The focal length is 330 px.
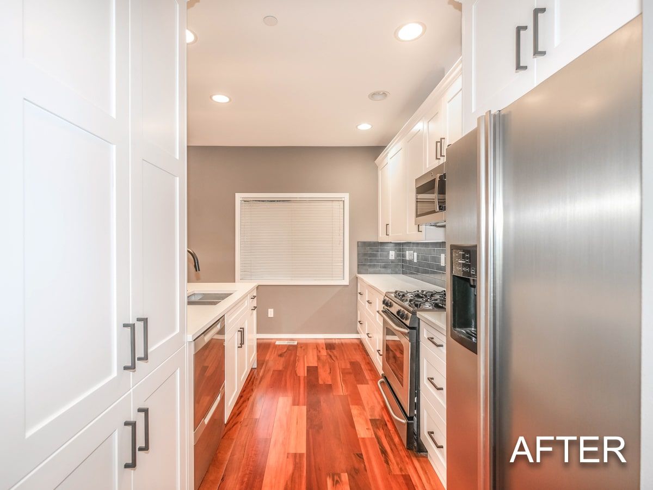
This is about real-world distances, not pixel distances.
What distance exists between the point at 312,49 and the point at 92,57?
1702mm

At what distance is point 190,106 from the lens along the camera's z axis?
3229 mm

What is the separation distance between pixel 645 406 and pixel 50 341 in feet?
3.87

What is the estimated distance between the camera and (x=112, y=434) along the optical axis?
3.13 feet

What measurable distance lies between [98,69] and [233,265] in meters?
3.96

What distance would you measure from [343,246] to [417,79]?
247 cm

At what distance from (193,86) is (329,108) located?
1242 mm

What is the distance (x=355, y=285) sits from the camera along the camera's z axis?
4.70m

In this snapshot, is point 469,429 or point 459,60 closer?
point 469,429

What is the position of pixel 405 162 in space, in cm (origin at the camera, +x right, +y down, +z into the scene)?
(77, -80, 324)

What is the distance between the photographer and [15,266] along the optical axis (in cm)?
63

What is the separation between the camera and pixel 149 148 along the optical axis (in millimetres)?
1165

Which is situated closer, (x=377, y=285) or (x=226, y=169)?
(x=377, y=285)

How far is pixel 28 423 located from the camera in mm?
660

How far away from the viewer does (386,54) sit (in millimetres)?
2328

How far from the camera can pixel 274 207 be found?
467 cm

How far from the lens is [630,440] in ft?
2.03

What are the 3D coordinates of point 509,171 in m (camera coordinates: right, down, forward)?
(0.55, -0.22, 1.01)

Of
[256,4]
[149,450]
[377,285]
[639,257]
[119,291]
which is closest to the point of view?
[639,257]

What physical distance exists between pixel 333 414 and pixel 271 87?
8.89ft

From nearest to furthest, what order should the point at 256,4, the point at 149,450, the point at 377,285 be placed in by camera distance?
the point at 149,450, the point at 256,4, the point at 377,285

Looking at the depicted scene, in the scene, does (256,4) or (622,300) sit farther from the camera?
(256,4)

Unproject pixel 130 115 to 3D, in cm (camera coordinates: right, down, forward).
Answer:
(-60, -40, 103)
